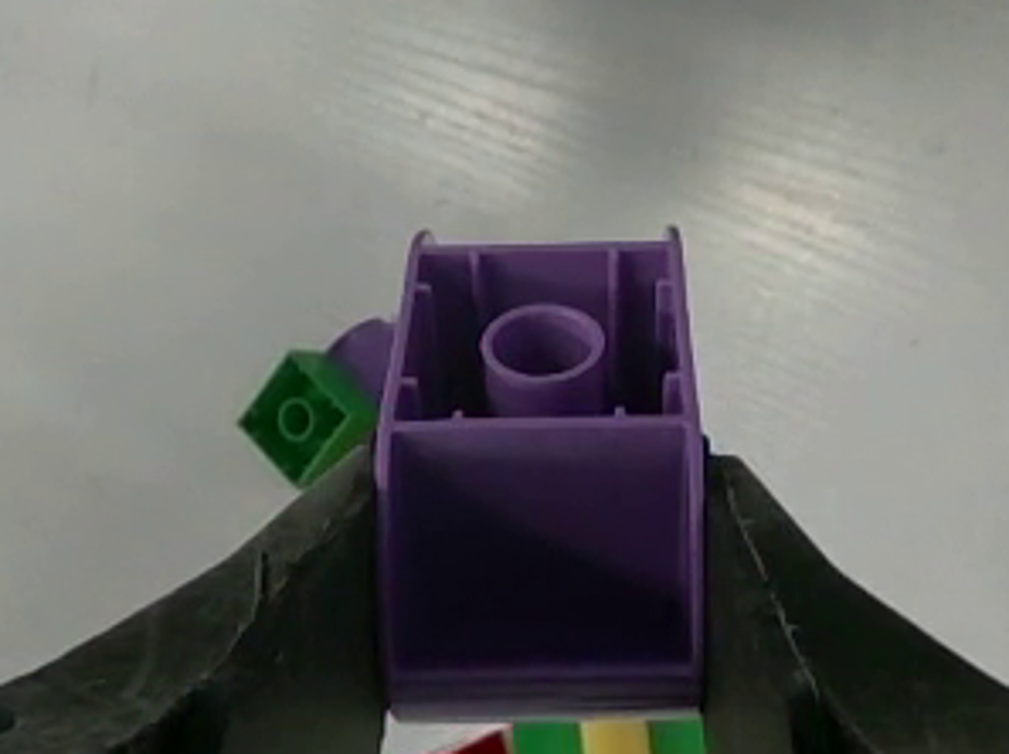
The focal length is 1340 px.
[request] Hey, can you tell me whether the purple lego @ column 538, row 429 is closer to the camera or farther from it than the green brick @ column 304, row 412?
1: closer
2: farther
[reply] 1
[request] For the purple lego @ column 538, row 429, the stationary target, which direction must the green brick @ column 304, row 412 be moved horizontally in the image?
1: left
2: right
[reply] 2
[request] Would the purple lego @ column 538, row 429 be too wide to fit between fingers spread 7.4 centimeters apart?
1: No
2: Yes
[reply] 1
